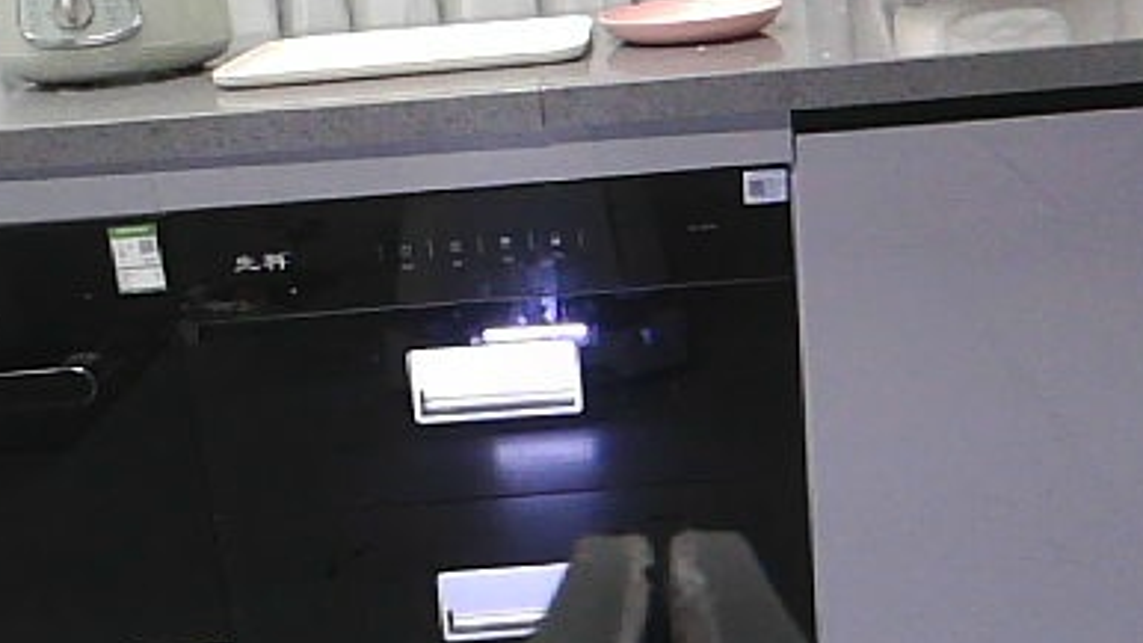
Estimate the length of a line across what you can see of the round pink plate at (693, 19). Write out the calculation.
Real size ≈ 18.4 cm
Endpoints: (602, 24), (774, 16)
Size in pixels = √((774 − 602)² + (24 − 16)²) = 172 px
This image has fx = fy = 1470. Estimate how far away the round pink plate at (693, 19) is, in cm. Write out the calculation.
Distance = focal length × real size / size in pixels = 1470 × 18.4 / 172 = 157.3 cm
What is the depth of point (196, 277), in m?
1.396
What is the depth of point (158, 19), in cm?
154.1
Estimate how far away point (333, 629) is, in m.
1.509
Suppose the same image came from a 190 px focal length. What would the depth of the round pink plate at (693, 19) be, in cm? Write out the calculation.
Distance = focal length × real size / size in pixels = 190 × 18.4 / 172 = 20.3 cm
